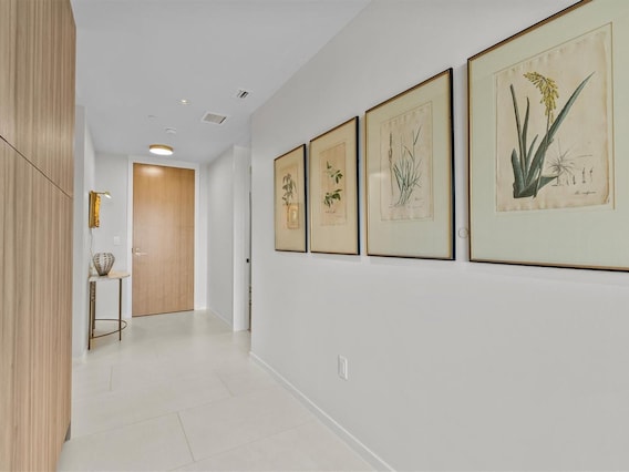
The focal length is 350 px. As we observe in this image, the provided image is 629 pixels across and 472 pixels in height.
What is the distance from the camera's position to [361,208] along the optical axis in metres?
1.93

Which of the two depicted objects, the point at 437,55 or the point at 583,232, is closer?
the point at 583,232

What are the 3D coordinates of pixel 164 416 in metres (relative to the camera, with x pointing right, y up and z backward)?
(-0.98, -1.18, -2.29)

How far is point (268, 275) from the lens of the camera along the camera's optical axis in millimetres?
3004

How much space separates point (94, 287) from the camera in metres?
3.79

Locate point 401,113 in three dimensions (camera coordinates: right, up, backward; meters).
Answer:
(0.40, 0.57, -1.61)

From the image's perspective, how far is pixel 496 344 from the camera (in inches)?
48.9

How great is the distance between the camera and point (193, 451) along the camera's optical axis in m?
1.92

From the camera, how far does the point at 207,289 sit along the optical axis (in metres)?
5.56

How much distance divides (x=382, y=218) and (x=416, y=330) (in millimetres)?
557

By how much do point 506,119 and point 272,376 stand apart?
251cm

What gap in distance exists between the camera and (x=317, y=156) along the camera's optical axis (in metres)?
2.29

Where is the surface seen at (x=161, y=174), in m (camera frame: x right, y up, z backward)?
(-2.31, 0.93, -5.27)

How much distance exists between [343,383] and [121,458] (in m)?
1.26

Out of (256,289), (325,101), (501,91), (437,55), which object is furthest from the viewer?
(256,289)

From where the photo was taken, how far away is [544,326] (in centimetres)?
111

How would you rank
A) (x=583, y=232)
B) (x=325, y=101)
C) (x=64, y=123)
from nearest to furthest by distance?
1. (x=583, y=232)
2. (x=64, y=123)
3. (x=325, y=101)

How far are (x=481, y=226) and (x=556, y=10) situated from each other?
71cm

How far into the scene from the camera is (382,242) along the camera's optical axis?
1744mm

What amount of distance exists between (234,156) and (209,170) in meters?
1.23

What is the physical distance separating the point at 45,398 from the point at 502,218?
191 cm

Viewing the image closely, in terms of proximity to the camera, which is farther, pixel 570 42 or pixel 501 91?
pixel 501 91
